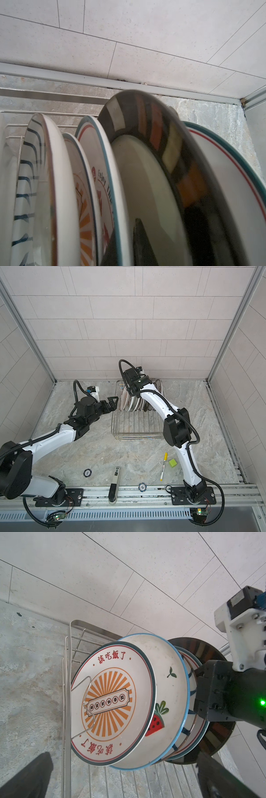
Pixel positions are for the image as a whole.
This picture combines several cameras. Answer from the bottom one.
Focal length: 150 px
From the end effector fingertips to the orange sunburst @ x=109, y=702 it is 155 mm.
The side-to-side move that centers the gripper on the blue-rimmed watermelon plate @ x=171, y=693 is 70 mm to the right.
